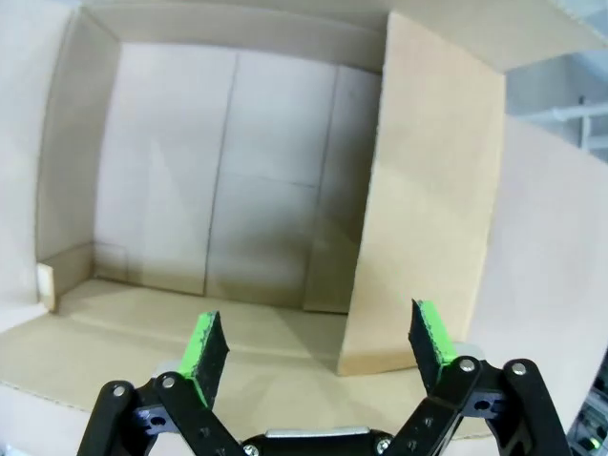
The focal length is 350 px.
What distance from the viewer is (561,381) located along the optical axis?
41.1 centimetres

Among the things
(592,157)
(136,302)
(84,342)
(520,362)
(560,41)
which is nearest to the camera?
(520,362)

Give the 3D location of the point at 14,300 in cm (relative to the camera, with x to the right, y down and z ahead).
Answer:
(-20.8, 5.1, 18.3)

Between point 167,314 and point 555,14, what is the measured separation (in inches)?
13.30

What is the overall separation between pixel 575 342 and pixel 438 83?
477 mm

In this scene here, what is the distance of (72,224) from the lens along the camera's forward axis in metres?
0.264

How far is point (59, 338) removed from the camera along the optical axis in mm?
182

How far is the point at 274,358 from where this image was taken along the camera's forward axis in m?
0.229

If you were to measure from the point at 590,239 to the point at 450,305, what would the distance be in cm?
34.5

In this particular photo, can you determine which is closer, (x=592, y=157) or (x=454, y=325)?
(x=454, y=325)

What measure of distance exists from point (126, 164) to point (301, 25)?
0.206m

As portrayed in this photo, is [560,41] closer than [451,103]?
Yes

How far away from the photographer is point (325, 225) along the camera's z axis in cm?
33.2

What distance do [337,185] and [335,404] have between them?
20.6 centimetres

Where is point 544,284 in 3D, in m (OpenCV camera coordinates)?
(0.318, 0.073, 0.378)

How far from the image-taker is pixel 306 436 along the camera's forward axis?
78 millimetres

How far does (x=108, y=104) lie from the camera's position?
0.292 metres

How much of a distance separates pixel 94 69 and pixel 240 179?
0.174 m

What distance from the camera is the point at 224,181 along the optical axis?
317 mm

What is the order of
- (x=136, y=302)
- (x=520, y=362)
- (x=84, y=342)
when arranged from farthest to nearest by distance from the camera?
(x=136, y=302)
(x=84, y=342)
(x=520, y=362)

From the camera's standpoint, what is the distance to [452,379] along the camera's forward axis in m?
0.087

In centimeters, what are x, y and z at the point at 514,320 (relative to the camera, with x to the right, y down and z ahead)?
(27.1, 11.6, 37.8)

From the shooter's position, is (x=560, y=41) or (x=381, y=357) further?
(x=381, y=357)
